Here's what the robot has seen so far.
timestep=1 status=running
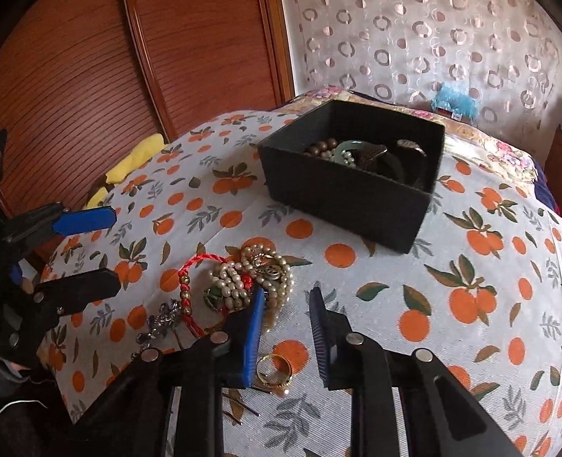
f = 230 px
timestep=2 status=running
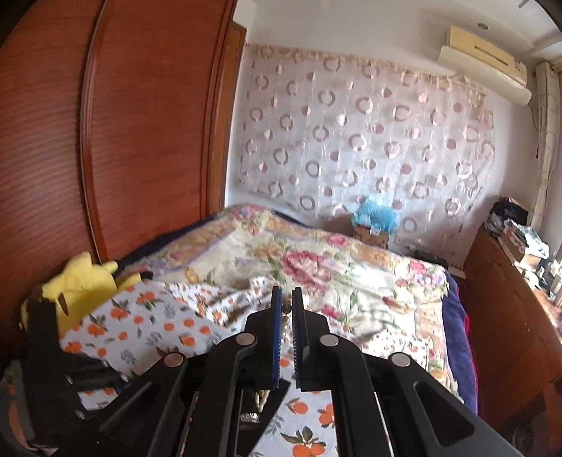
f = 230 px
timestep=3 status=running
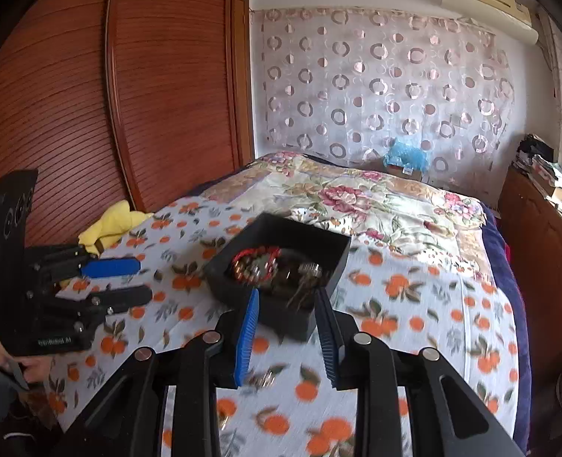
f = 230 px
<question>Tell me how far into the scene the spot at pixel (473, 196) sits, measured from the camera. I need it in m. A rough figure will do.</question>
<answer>1.47 m</answer>
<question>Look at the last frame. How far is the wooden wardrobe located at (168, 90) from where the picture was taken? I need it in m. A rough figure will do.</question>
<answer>0.79 m</answer>
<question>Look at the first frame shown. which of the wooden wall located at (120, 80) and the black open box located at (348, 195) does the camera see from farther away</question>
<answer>The wooden wall</answer>
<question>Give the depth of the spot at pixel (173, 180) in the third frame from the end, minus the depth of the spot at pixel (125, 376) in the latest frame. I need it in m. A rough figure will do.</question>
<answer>0.22 m</answer>
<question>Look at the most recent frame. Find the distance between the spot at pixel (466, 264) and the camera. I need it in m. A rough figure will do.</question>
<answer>0.64 m</answer>
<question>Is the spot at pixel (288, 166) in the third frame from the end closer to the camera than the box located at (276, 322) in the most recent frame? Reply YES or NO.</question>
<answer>YES</answer>
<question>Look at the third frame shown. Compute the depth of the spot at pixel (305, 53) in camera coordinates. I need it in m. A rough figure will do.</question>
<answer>1.58 m</answer>
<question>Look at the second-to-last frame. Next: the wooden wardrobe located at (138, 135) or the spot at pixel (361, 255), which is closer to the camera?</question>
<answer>The wooden wardrobe located at (138, 135)</answer>
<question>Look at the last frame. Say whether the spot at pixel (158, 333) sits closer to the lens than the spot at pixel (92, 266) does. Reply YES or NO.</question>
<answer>NO</answer>
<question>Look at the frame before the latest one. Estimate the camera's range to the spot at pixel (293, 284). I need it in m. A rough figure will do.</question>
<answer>0.95 m</answer>
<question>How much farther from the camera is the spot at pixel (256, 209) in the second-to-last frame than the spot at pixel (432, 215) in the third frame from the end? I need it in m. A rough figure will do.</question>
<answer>1.29 m</answer>
